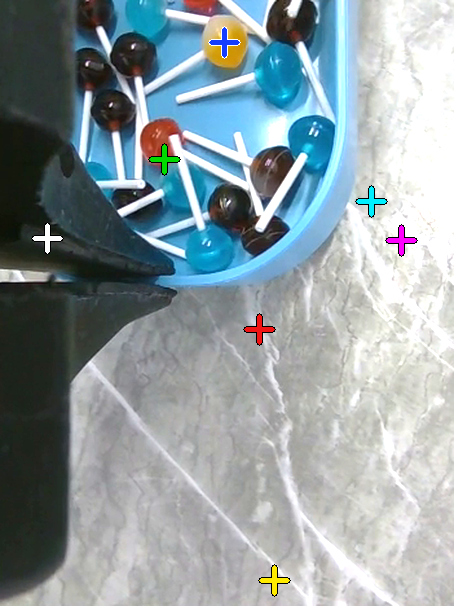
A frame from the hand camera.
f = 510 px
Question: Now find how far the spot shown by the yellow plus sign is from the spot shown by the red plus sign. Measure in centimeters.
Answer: 8.8

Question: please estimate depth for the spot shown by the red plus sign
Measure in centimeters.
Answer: 17.5

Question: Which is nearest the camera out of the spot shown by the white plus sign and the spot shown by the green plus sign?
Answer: spot shown by the white plus sign

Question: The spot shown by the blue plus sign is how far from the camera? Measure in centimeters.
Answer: 16.3

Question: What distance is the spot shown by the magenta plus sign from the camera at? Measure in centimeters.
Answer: 16.2

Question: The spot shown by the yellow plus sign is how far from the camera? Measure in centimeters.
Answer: 17.7

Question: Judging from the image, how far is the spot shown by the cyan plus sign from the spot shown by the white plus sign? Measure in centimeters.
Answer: 12.1

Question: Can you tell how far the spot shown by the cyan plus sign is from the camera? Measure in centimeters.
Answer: 16.4

